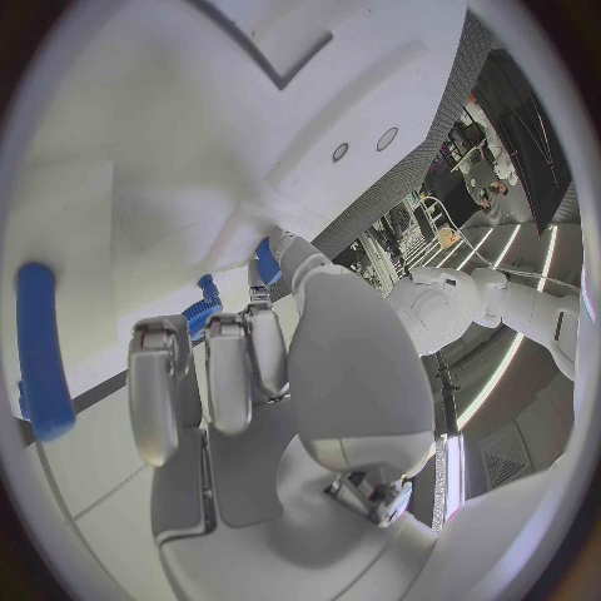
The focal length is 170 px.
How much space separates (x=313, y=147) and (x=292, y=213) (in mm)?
58

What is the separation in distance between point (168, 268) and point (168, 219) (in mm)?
37

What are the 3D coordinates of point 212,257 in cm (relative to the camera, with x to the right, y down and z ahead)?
(-6.2, -2.6, 11.7)

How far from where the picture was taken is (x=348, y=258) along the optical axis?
1.739m

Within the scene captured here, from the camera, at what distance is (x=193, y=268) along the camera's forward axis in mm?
112

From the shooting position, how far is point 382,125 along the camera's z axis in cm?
8.5

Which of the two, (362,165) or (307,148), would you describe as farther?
(362,165)

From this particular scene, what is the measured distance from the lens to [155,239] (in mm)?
66

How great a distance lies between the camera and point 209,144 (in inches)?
1.97

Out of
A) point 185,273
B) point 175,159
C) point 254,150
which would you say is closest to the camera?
point 175,159

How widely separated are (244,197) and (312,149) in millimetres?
45

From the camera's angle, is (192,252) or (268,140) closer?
(268,140)

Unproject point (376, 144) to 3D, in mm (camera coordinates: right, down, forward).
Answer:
(65, -99, 104)

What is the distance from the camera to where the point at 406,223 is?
247.0 cm

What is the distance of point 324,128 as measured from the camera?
0.072 meters

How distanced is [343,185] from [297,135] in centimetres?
8.8

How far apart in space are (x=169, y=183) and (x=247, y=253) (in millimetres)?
98

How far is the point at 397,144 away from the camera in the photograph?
11.9 cm

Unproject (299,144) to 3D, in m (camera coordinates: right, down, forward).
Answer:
(0.003, -0.067, 0.076)

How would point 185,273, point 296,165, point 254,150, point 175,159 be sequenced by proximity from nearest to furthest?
point 175,159, point 254,150, point 296,165, point 185,273

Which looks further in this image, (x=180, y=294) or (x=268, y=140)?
(x=180, y=294)

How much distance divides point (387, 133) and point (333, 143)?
55 millimetres

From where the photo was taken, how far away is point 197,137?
44 mm
